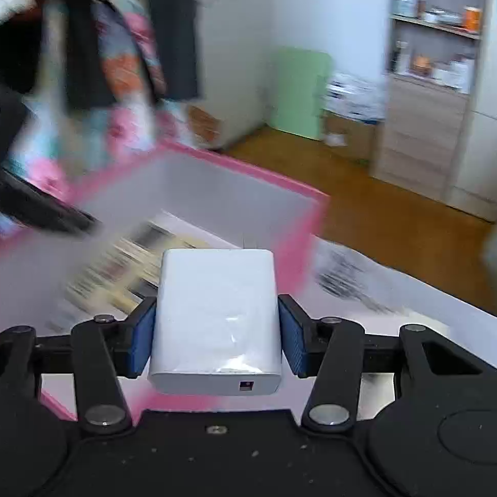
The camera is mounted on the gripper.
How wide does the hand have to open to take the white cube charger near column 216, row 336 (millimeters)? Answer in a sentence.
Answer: The white cube charger near column 216, row 336 is approximately 41 mm in width.
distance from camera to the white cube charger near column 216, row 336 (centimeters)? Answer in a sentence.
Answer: In this image, the depth of the white cube charger near column 216, row 336 is roughly 11.9 cm.
